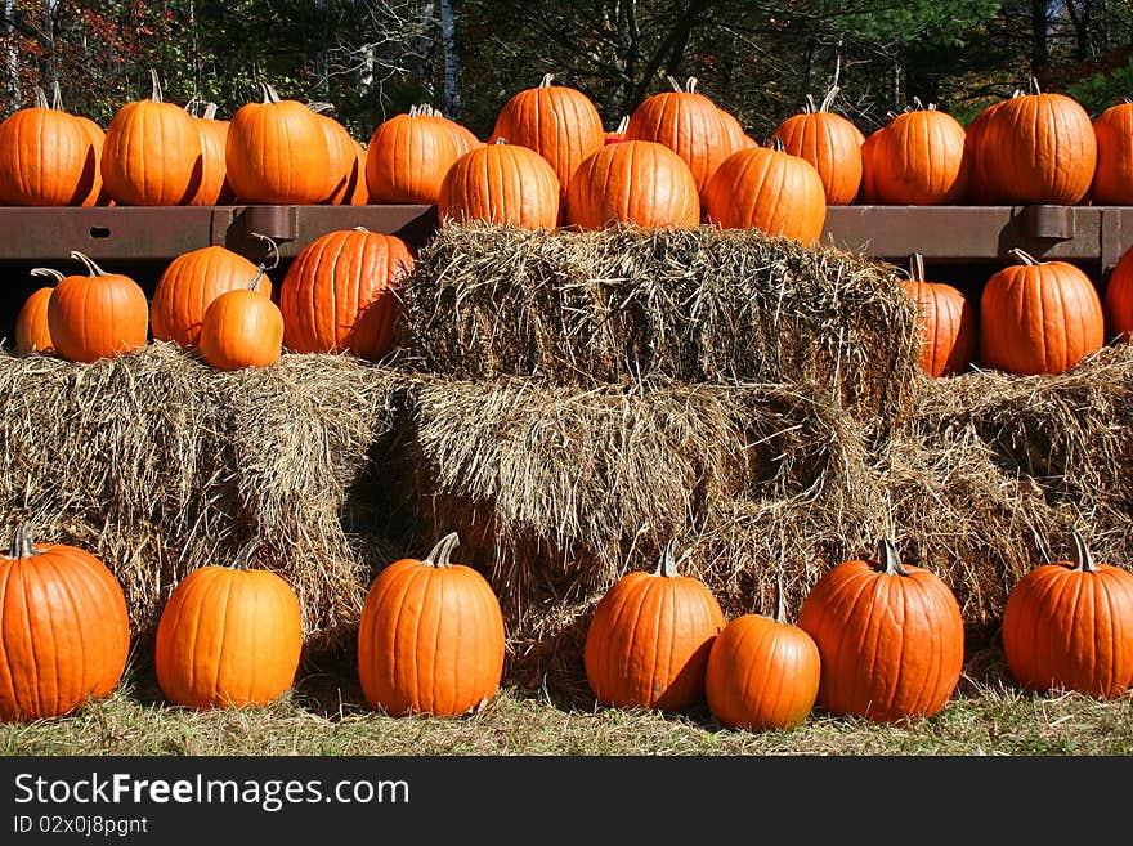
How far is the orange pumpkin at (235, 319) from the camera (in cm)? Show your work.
Edge pixels: (259, 268), (259, 367)
Real size ≈ 34.0 cm
Apparent size = 367 − 268 = 99 px
Focal length ≈ 1100 px
Distance from the camera = focal length × real size ÷ apparent size = 1100 × 34.0 ÷ 99 = 377.8 cm
